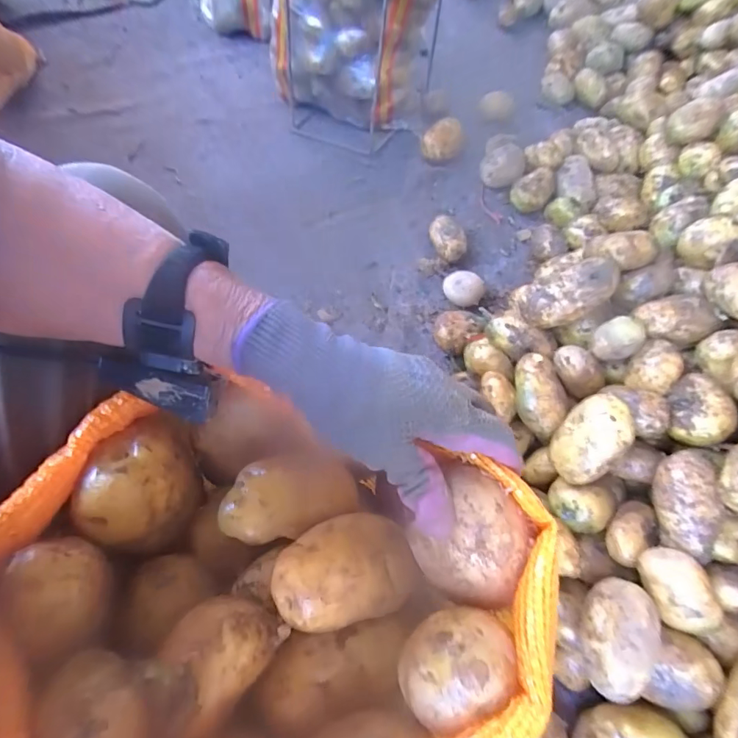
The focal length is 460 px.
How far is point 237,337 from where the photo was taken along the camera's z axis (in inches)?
9.28

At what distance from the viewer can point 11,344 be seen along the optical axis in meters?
0.28

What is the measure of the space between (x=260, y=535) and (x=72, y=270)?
183mm

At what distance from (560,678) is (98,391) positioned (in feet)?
1.83

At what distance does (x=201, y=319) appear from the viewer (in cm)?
23.9

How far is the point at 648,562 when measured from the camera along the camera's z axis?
1.526ft

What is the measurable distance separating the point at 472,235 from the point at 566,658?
71.7cm

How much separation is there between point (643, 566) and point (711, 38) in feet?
4.48

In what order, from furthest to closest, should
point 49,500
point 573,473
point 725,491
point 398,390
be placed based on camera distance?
point 573,473
point 725,491
point 49,500
point 398,390

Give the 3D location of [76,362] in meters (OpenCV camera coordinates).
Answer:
(-0.187, -0.004, 0.292)

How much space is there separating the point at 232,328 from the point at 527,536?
0.20 meters

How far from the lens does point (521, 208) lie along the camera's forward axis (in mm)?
946

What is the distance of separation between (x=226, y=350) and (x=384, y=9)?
929 millimetres

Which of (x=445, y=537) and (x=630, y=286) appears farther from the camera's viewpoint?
(x=630, y=286)

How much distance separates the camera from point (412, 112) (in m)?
1.10

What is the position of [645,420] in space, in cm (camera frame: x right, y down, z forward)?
(31.7, 6.0, 52.6)

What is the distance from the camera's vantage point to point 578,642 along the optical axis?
0.47 m

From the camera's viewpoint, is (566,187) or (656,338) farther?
(566,187)

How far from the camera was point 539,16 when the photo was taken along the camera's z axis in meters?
1.48

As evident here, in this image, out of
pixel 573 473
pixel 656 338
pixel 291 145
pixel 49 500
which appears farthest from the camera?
pixel 291 145

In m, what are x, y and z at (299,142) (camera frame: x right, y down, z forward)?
(-0.164, -0.534, 1.078)

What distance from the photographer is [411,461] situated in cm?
24.4

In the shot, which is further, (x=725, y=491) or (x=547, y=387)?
(x=547, y=387)
